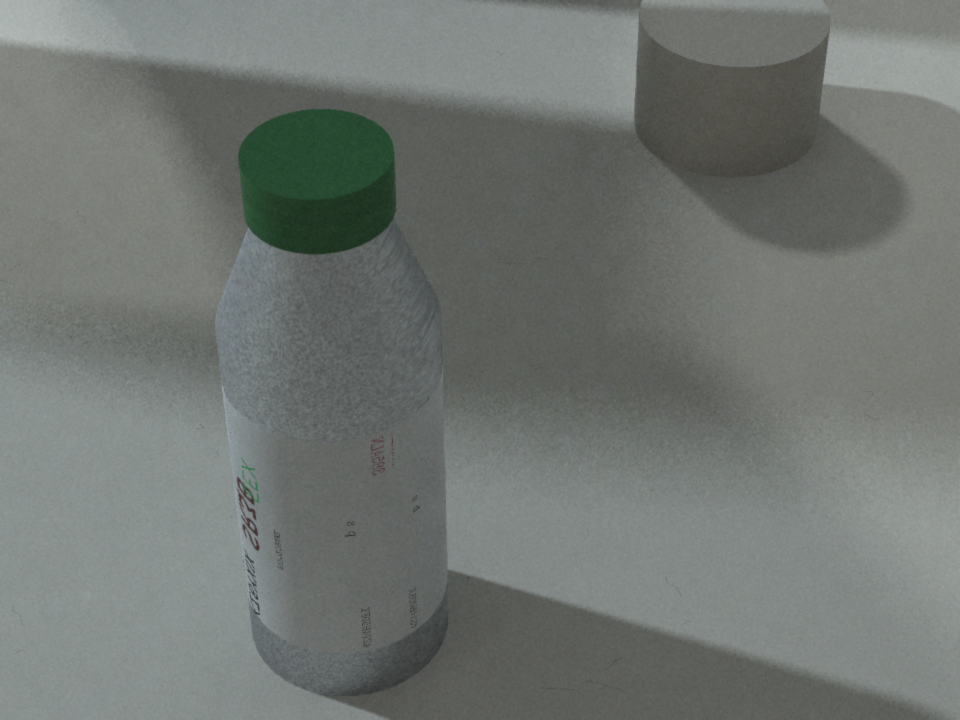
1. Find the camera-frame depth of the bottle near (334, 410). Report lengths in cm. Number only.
40.0
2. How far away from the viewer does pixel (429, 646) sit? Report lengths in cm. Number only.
46.2
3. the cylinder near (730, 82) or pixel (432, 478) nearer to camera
pixel (432, 478)
